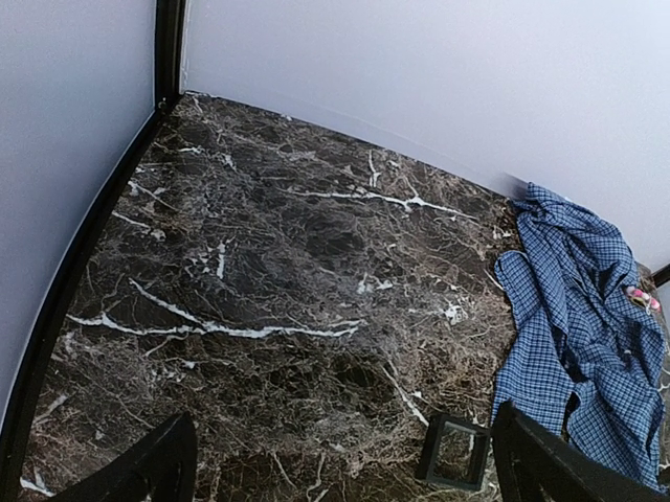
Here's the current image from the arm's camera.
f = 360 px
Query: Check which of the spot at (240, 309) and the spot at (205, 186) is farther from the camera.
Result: The spot at (205, 186).
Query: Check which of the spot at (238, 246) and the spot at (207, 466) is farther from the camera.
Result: The spot at (238, 246).
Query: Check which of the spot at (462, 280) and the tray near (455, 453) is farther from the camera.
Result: The spot at (462, 280).
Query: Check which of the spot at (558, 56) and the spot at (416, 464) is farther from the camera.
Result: The spot at (558, 56).
